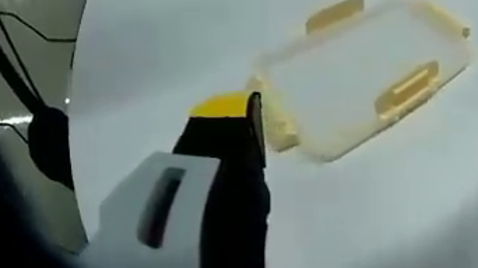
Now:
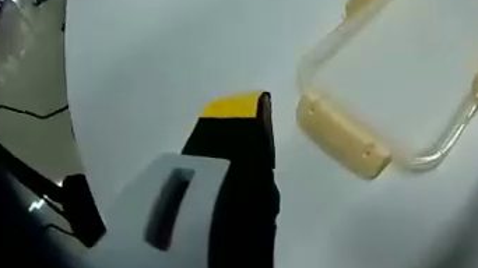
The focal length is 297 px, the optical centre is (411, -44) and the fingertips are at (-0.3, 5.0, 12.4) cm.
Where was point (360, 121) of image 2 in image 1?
[288, 110]
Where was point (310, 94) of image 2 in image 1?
[258, 78]
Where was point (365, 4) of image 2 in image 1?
[323, 27]
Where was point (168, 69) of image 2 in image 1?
[162, 41]
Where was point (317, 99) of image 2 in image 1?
[262, 84]
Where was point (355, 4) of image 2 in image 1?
[314, 24]
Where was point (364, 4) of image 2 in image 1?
[322, 26]
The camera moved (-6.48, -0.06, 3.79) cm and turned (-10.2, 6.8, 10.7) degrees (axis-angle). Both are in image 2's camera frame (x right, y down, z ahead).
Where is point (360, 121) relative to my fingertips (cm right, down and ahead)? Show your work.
Same point in image 1: (288, 110)
Lens distortion: too large to triangulate
Depth: about 15.7 cm
Right of the camera: about -3.1 cm
Down from the camera: about 10.0 cm
Offset = (right, down, depth) - fingertips = (-3.1, 10.0, 15.7) - (-0.3, 5.0, 12.4) = (-2.8, 5.0, 3.3) cm
Would closing now pinch that exact spot? no
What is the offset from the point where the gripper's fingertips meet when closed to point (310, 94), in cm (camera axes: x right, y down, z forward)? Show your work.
Same point in image 1: (258, 78)
Lens distortion: too large to triangulate
Depth: about 15.4 cm
Right of the camera: about -5.9 cm
Down from the camera: about 8.1 cm
Offset = (right, down, depth) - fingertips = (-5.9, 8.1, 15.4) - (-0.3, 5.0, 12.4) = (-5.6, 3.1, 3.0) cm
Would closing now pinch that exact spot? no
